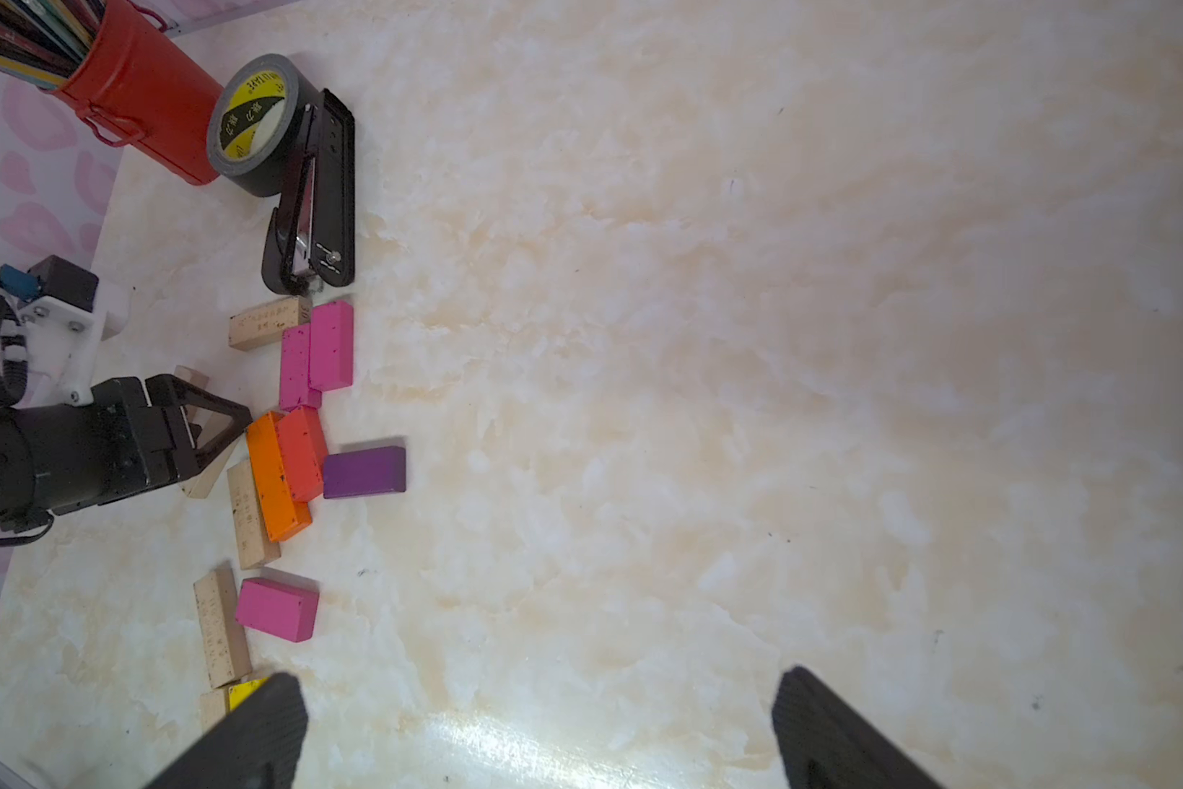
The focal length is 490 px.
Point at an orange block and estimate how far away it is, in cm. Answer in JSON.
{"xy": [284, 513], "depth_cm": 35.0}
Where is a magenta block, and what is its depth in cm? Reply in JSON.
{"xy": [278, 609], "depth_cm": 33.6}
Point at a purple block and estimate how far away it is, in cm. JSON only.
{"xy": [360, 473], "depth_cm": 33.1}
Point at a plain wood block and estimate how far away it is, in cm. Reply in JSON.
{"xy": [216, 597], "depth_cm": 36.1}
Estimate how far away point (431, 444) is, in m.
0.332
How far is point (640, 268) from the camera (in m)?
0.299
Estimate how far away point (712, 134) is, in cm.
29.7
